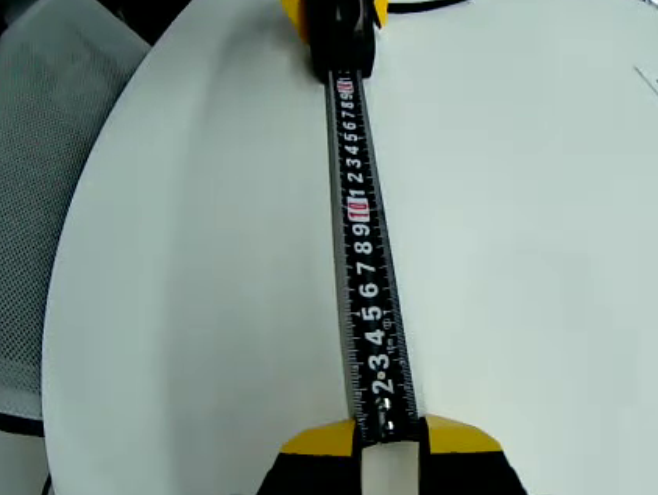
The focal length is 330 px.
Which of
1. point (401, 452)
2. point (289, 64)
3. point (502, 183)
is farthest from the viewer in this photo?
point (289, 64)

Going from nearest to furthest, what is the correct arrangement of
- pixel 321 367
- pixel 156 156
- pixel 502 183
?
pixel 321 367
pixel 502 183
pixel 156 156

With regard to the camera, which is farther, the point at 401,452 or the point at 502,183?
the point at 502,183

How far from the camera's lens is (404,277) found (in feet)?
0.48

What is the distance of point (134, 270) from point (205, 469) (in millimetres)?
117

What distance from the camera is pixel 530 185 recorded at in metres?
0.16

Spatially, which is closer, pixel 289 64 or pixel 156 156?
pixel 156 156

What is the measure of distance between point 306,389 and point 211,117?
0.20m

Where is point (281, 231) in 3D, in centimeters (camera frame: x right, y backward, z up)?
(-2.5, -16.8, 0.8)

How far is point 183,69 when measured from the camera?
0.898 feet

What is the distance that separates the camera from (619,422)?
0.308ft

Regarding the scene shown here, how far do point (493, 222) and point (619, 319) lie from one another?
0.289ft

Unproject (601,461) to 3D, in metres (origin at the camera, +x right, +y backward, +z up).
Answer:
(0.121, -0.088, -0.101)

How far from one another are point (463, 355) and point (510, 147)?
12.9 cm

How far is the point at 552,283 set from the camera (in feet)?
0.43

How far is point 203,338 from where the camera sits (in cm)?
14.9

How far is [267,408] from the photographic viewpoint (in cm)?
13.1

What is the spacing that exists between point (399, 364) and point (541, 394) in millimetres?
69

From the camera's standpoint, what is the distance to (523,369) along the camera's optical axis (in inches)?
4.65

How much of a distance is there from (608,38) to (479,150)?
342 mm

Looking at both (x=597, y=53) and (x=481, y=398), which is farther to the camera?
(x=597, y=53)

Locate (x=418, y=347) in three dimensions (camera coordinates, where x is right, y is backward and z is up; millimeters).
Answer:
(37, -132, -43)

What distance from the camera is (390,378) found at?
4.42 inches
